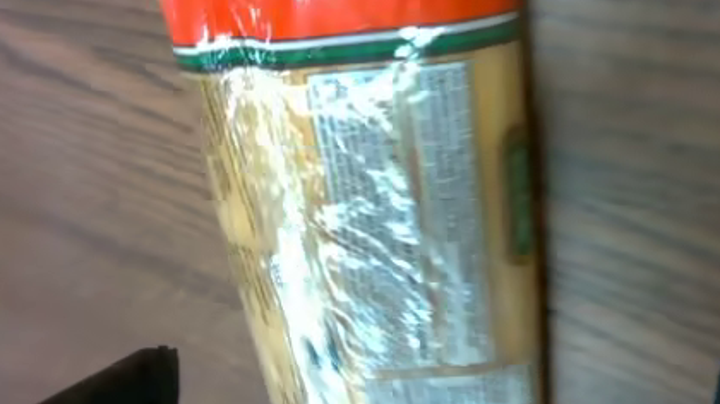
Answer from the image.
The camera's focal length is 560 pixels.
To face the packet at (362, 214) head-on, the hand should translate 0.7 in to the left and 0.5 in up.
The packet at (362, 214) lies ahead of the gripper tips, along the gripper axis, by 1.5 in.
